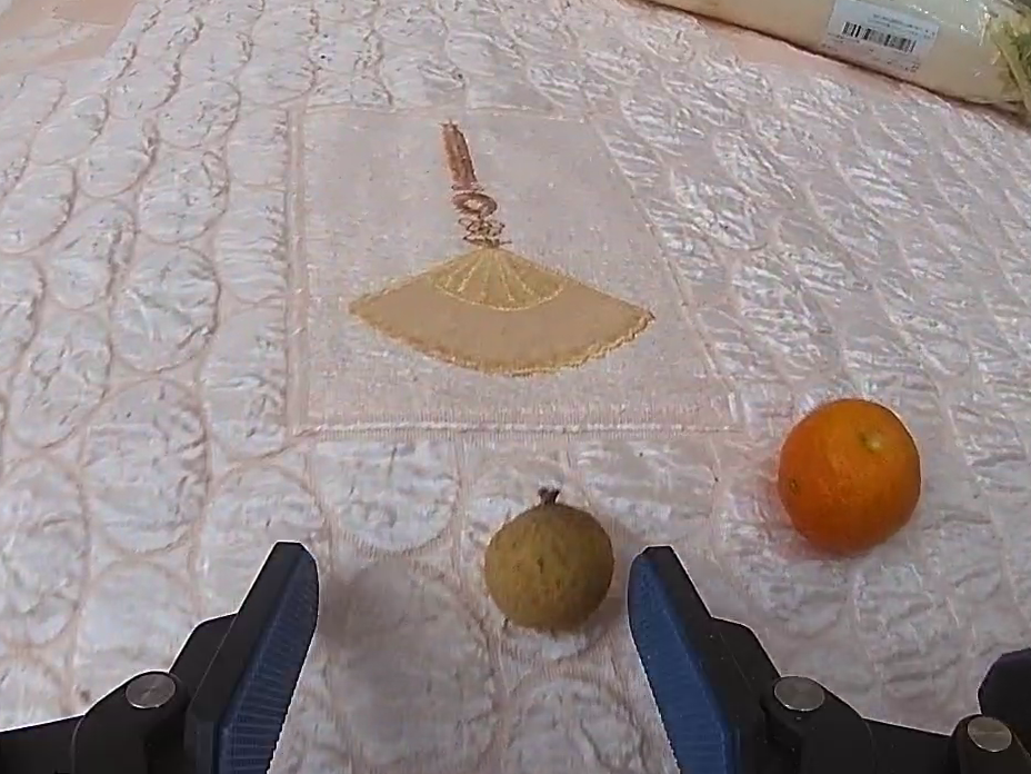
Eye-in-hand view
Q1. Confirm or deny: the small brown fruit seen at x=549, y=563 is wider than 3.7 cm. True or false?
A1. False.

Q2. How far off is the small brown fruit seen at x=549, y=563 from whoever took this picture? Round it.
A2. About 12 cm.

